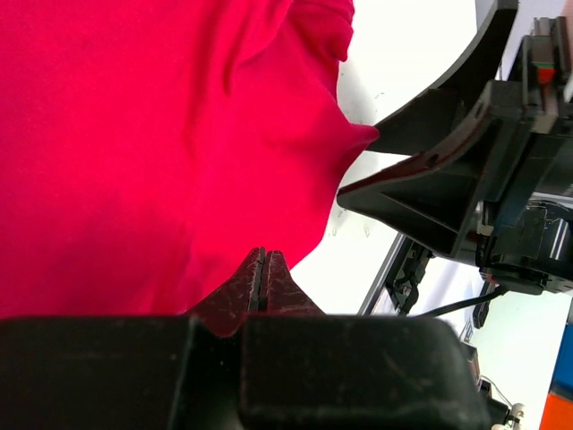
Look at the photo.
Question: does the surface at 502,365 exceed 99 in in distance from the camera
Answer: No

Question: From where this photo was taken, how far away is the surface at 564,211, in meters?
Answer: 0.319

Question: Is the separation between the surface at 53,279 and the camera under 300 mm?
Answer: Yes

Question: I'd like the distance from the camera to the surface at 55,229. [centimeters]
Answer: 12.2

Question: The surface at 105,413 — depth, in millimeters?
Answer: 29

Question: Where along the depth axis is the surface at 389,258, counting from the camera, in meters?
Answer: 0.361

